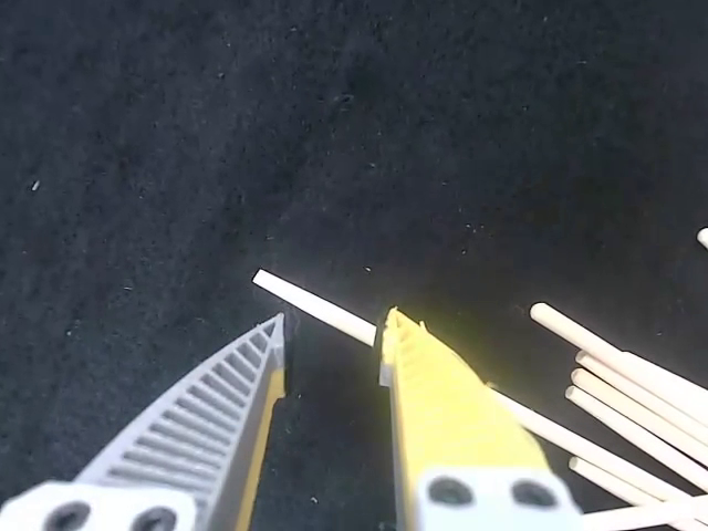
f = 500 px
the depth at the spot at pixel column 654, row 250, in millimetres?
155
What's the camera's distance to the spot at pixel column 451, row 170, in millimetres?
153
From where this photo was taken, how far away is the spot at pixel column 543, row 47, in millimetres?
154
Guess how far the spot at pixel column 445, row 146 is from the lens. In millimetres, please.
153
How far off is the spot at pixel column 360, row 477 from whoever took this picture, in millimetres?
150
